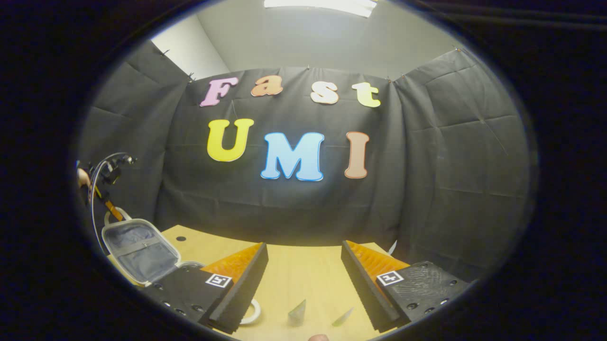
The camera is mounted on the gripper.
> Which is closer to where the photo was taken from, the surface at column 299, row 246 or the surface at column 200, row 249?
the surface at column 200, row 249
> What is the distance between the camera and the surface at column 262, row 286? I need it in cm.
33.5 cm
> Report the depth value at the surface at column 210, row 79. I need it in cm.
86.5 cm
